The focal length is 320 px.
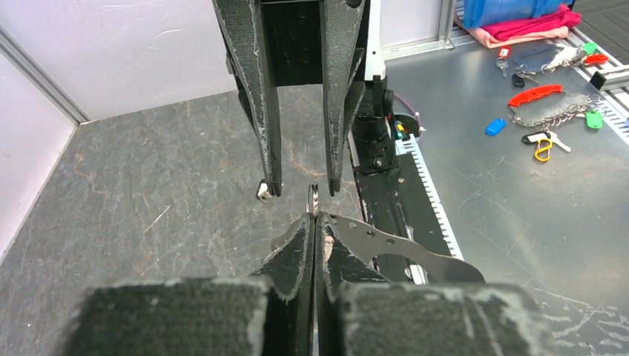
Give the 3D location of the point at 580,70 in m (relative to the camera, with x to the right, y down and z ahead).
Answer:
(0.554, -0.230, 0.674)

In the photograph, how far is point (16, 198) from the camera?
2.297 ft

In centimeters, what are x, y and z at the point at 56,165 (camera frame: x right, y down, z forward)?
(-64.6, -3.4, 77.8)

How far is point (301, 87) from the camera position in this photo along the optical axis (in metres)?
0.803

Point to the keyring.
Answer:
(314,196)

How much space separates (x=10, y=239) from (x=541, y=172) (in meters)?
1.028

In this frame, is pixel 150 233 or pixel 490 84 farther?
pixel 490 84

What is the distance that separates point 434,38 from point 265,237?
0.669 metres

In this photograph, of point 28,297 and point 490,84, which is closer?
point 28,297

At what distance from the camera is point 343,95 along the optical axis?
0.135 m

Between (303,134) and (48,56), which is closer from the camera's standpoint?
(303,134)

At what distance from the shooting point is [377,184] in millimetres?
581

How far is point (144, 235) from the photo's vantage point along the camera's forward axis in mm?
600

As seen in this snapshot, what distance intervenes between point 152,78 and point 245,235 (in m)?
0.554

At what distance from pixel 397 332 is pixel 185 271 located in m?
0.578

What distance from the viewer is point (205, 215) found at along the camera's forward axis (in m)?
0.605

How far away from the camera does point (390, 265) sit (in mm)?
487

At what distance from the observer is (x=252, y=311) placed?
0.105ft
